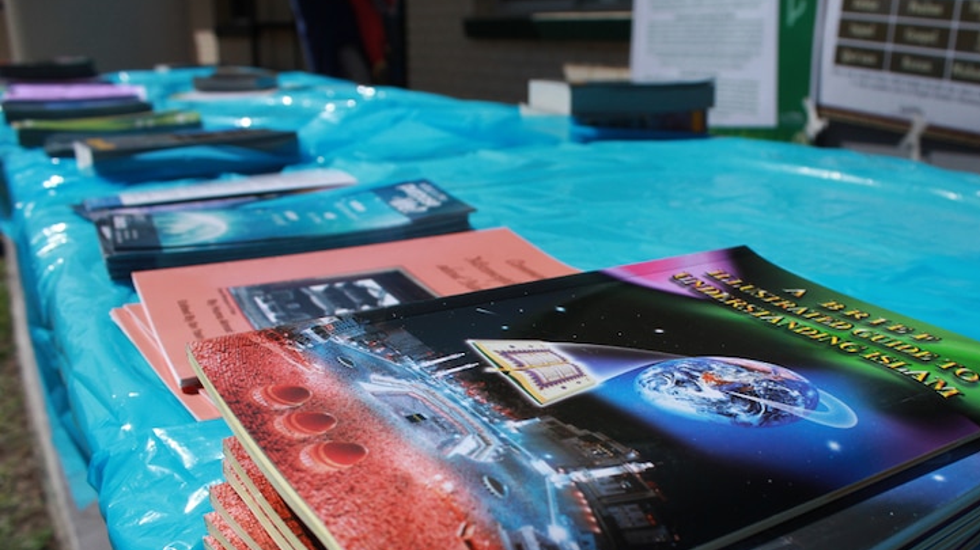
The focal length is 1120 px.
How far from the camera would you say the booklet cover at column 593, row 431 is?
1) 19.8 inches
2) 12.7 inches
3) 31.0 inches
2
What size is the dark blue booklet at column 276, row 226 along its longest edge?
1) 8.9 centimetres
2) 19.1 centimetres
2
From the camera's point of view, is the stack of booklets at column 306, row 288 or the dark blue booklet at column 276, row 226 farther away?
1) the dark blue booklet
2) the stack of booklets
1
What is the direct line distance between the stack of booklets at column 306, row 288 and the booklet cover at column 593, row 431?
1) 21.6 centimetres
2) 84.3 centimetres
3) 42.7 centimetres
1
